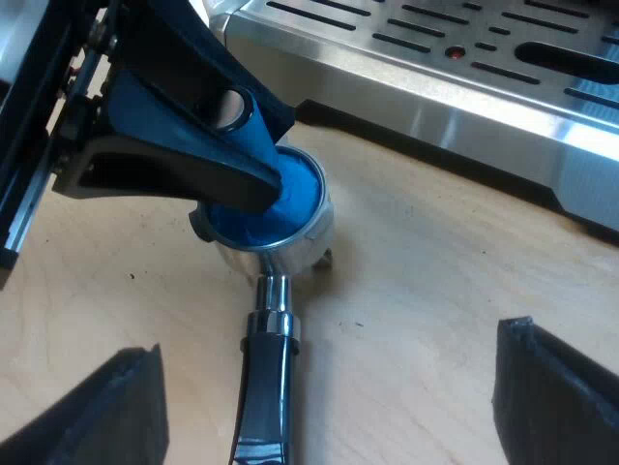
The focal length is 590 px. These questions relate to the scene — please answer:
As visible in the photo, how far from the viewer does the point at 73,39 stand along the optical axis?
7.39 inches

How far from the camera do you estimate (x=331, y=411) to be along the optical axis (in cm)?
26.5

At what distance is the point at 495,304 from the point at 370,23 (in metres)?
0.175

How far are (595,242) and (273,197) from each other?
0.171 m

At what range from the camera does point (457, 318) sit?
0.284 metres

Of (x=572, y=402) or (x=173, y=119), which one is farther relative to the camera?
(x=173, y=119)

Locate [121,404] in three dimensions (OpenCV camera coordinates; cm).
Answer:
(-2.9, 2.4, 8.8)

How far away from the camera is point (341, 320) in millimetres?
293

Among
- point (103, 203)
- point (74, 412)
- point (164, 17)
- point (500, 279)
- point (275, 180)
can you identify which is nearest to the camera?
point (74, 412)

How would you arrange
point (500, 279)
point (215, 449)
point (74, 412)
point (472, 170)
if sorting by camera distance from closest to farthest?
point (74, 412)
point (215, 449)
point (500, 279)
point (472, 170)

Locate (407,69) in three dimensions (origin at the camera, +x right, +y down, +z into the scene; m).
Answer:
(0.048, -0.093, 0.316)

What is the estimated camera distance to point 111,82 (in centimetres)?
19.8

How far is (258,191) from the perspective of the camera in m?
0.228

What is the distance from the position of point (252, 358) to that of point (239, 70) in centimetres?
11.9

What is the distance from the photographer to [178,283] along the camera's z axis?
32.1 cm

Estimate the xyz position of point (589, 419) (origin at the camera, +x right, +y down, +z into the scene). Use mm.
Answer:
(36, 24, 80)

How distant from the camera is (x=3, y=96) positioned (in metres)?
0.170

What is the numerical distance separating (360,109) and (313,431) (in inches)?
7.03

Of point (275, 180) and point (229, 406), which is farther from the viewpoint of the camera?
point (229, 406)

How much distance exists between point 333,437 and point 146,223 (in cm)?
17.2

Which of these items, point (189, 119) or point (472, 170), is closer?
point (189, 119)

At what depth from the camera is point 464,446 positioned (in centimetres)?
24.8

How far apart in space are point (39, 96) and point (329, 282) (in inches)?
6.67
